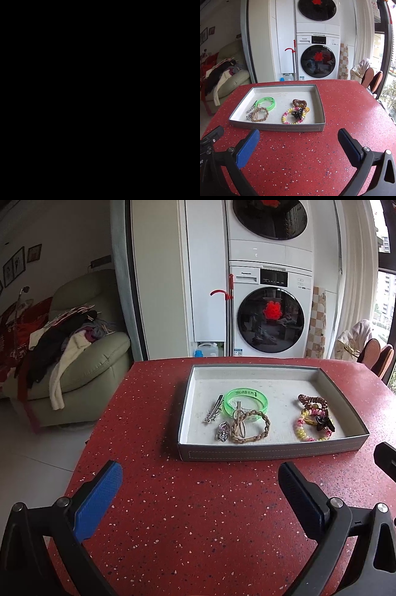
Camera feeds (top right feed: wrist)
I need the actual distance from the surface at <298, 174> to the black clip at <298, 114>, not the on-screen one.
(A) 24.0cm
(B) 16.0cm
B
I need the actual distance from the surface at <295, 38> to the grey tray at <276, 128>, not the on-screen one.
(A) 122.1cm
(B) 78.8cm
A
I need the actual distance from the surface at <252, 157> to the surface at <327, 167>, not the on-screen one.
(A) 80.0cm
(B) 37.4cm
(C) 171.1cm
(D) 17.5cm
D
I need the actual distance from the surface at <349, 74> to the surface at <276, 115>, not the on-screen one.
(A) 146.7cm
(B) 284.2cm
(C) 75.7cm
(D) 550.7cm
A
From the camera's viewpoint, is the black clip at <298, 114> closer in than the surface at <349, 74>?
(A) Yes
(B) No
A
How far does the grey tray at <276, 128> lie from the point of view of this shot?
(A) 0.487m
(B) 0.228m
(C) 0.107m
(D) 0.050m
B
